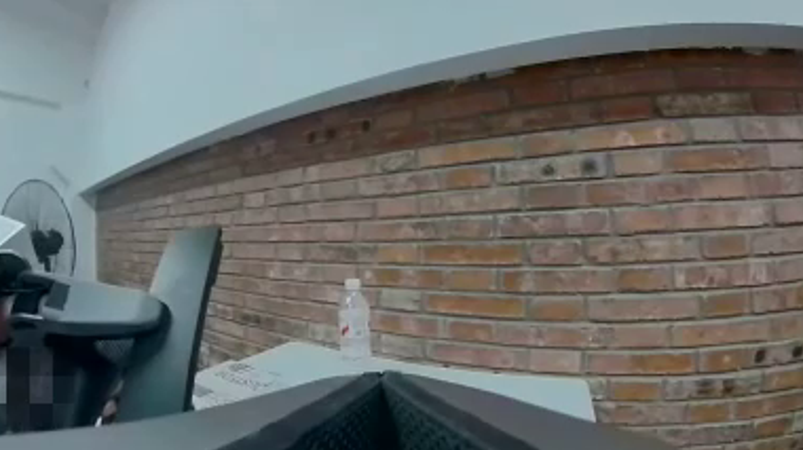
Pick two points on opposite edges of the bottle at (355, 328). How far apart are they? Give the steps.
Physical span ≈ 17.3 cm
Opposite edges: (355, 279), (355, 358)
Apparent span = 358 - 279 = 79 px
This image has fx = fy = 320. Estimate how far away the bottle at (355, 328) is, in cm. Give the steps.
Depth = focal length · physical span / apparent span = 320 · 17.3 / 79 = 70.1 cm
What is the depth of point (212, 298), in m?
1.184
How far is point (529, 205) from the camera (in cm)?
65.6
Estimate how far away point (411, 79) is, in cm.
70.8
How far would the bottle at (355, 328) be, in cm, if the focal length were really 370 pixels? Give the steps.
Depth = focal length · physical span / apparent span = 370 · 17.3 / 79 = 81.0 cm
